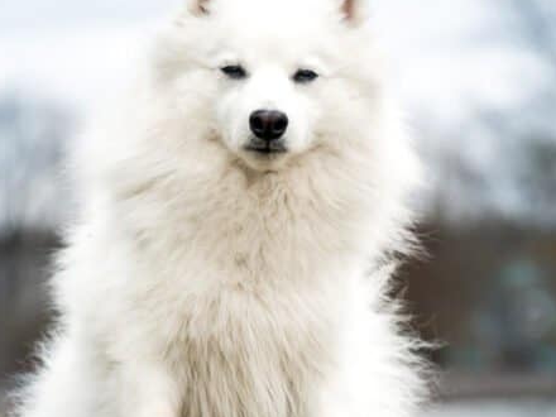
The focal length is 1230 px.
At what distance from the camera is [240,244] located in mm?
4319

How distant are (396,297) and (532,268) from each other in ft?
83.2

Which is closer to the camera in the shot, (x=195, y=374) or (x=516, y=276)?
(x=195, y=374)

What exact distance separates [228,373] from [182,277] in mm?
385

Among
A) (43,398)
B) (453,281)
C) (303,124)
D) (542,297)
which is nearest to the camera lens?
(303,124)

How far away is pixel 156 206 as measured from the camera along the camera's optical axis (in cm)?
436

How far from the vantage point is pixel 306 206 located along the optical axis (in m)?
4.39

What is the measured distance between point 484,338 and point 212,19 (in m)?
45.3

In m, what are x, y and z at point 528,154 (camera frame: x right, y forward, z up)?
(3.97, 19.48, 0.85)

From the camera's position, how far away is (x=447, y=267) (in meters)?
43.1

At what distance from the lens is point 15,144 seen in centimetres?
3886

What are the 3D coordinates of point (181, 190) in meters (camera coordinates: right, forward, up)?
(-0.34, 4.33, 0.06)

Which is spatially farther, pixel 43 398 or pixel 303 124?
pixel 43 398

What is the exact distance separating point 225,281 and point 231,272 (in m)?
0.04

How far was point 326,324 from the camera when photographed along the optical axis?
4.40m

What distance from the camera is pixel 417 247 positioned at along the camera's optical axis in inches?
194

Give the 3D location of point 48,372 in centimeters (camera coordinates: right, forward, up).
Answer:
(-100, 533, -71)

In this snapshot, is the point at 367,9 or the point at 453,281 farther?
the point at 453,281

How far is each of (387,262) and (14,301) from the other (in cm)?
3905

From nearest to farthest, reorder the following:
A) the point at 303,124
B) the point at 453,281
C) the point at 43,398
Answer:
the point at 303,124 → the point at 43,398 → the point at 453,281

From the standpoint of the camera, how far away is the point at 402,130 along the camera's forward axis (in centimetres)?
476

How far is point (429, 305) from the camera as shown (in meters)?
42.3

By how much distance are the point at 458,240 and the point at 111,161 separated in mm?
39623
